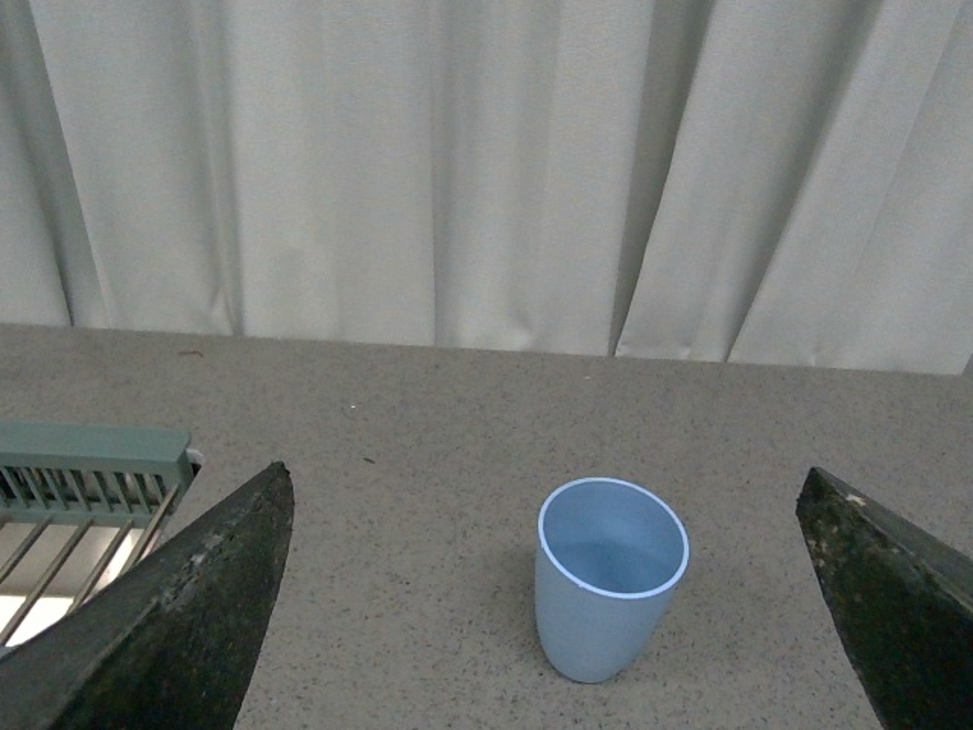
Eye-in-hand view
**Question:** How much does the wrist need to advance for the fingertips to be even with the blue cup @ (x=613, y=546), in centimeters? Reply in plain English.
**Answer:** The fingertips would draw level with the blue cup @ (x=613, y=546) after a forward move of 19.0 centimeters.

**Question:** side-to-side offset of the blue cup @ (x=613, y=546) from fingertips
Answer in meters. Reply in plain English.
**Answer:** Measured sideways from the fingers, the position of the blue cup @ (x=613, y=546) is 0.069 meters to the right.

